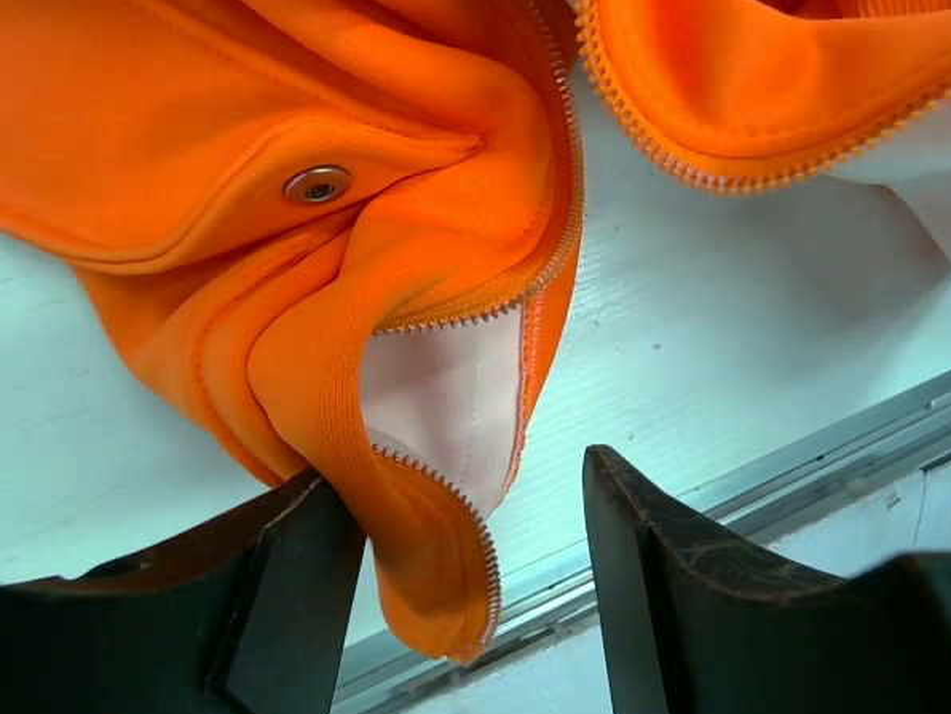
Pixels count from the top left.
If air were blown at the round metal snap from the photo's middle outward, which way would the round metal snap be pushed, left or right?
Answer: Left
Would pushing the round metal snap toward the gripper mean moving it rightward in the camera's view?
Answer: Yes
